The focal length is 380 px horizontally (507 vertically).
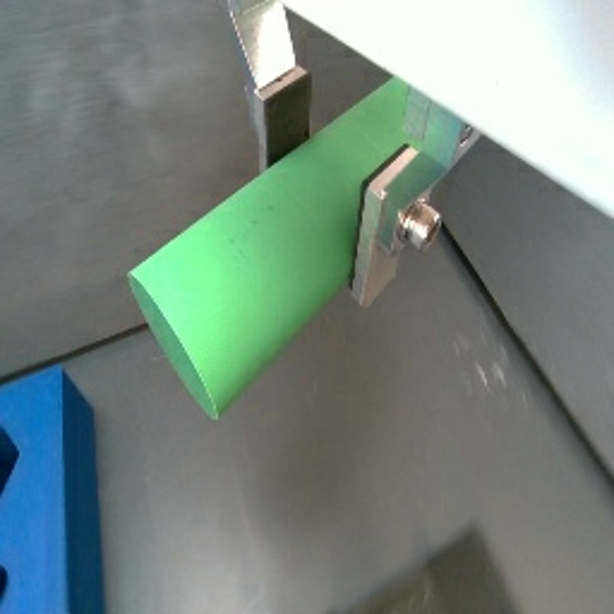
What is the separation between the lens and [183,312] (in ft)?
0.35

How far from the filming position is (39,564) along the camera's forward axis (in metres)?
0.20

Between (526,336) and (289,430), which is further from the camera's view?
(526,336)

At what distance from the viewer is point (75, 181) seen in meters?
0.29

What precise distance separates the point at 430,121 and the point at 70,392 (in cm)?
26.3

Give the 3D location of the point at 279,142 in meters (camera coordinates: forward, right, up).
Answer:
(0.148, -0.008, 0.049)

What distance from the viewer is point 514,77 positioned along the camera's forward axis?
62 mm

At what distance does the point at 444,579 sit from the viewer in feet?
0.75

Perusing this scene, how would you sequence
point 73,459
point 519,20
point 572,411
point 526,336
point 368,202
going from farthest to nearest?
point 526,336 → point 572,411 → point 73,459 → point 368,202 → point 519,20

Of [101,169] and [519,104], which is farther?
[101,169]

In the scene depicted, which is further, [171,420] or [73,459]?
[171,420]

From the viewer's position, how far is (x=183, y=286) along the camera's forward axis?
0.11m

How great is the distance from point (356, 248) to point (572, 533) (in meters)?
0.24

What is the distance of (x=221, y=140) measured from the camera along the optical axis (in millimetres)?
318

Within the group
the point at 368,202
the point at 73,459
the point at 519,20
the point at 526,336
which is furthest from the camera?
the point at 526,336

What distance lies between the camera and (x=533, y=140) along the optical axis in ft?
0.21

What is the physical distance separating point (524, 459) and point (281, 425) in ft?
0.60

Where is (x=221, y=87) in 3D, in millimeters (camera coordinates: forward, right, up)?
(312, -65, 139)

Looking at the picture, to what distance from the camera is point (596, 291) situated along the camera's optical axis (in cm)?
28.8

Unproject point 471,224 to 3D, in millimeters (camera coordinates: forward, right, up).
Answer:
(362, 166, 62)

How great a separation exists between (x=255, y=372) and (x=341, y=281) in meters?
0.04

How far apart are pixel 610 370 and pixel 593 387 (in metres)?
0.01
